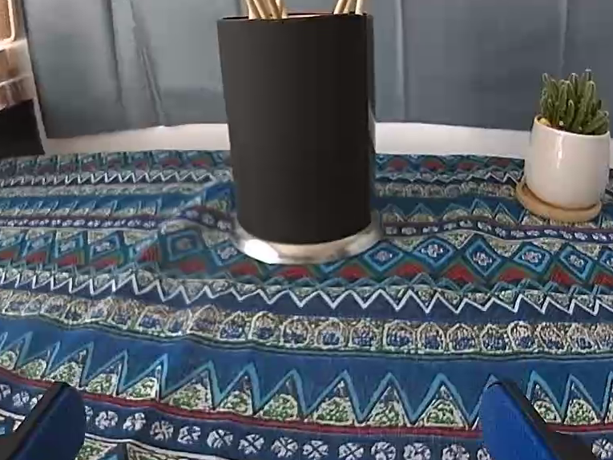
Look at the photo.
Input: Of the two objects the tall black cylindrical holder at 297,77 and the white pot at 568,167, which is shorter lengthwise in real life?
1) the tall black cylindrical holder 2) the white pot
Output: 2) the white pot
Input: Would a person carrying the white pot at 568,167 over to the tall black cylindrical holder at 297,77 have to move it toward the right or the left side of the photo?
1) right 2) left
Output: 2) left
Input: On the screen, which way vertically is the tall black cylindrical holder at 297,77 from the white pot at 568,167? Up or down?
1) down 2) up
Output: 2) up
